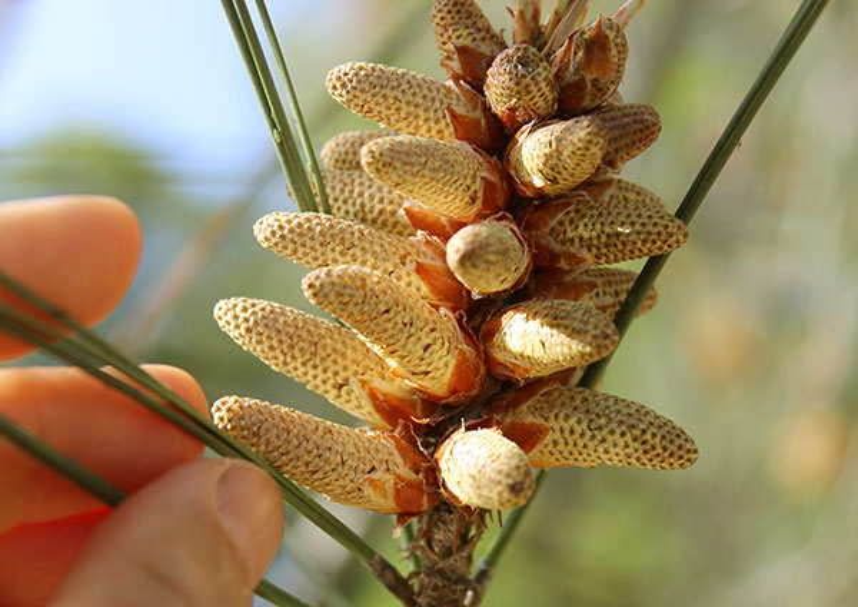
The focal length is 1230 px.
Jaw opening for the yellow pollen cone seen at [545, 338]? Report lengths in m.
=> ~0.007 metres
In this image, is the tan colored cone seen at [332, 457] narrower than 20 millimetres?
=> Yep
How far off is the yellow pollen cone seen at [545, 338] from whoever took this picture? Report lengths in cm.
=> ~11.6 centimetres
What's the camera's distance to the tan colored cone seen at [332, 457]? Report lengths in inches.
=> ~4.7 inches
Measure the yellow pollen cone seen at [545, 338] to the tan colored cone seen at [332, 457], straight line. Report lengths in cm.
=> ~2.4 centimetres
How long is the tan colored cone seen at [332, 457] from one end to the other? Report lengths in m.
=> ~0.024 metres
